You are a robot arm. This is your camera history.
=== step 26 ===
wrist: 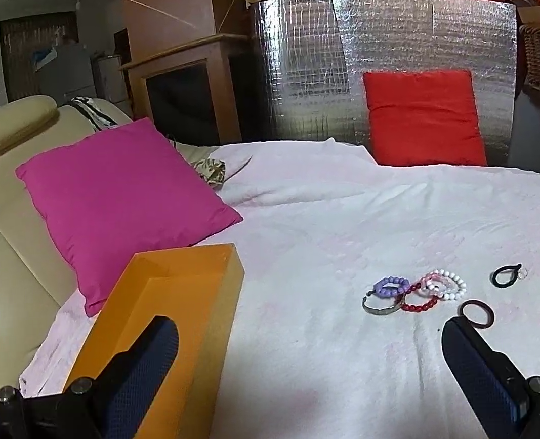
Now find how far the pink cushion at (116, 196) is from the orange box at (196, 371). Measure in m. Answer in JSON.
{"value_m": 0.401}
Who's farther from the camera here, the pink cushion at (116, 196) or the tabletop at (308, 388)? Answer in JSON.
{"value": "pink cushion"}
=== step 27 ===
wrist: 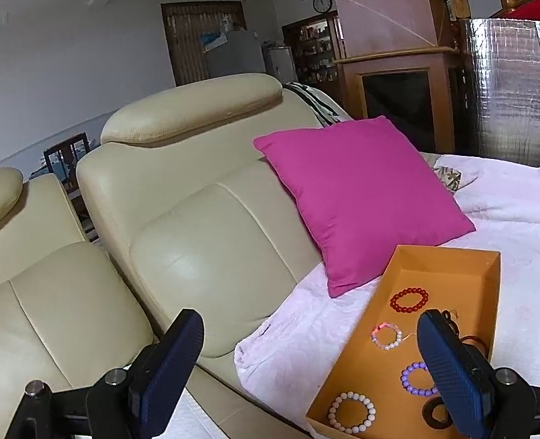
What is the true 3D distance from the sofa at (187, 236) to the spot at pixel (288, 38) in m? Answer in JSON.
{"value_m": 5.654}
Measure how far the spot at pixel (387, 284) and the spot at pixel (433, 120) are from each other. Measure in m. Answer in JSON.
{"value_m": 0.761}
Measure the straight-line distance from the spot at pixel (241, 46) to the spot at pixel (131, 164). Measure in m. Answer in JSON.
{"value_m": 4.093}
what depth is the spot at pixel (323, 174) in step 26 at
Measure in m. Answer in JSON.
{"value_m": 0.774}
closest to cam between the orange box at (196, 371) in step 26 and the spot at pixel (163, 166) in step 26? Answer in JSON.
{"value": "orange box at (196, 371) in step 26"}
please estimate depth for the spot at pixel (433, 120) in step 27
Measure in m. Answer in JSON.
{"value_m": 0.966}
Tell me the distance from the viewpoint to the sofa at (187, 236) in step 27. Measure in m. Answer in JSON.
{"value_m": 0.572}
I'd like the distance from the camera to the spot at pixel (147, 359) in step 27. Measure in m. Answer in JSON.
{"value_m": 0.086}
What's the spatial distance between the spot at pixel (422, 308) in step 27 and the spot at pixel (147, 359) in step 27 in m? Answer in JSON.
{"value_m": 0.484}
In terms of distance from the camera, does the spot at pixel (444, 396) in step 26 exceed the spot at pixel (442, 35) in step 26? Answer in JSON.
{"value": false}
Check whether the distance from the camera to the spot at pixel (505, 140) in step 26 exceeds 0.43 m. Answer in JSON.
{"value": true}
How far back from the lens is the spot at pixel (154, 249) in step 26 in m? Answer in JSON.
{"value_m": 0.562}
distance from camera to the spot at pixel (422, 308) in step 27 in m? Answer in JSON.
{"value_m": 0.459}
